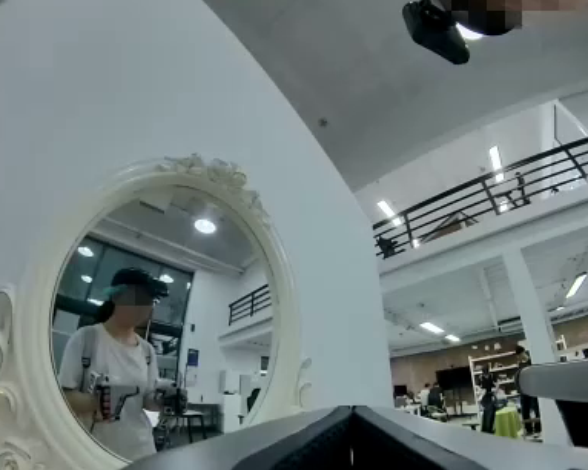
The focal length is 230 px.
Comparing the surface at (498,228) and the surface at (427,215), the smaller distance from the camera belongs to the surface at (498,228).
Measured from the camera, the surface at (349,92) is 3.9 m away.
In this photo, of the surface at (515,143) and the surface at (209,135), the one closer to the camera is the surface at (209,135).
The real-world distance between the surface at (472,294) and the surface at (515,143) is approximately 3.3 m.
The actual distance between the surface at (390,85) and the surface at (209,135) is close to 4.2 m.
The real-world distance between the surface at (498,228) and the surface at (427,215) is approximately 1.2 m.
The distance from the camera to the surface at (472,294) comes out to 3.0 m.
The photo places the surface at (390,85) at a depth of 3.6 m.
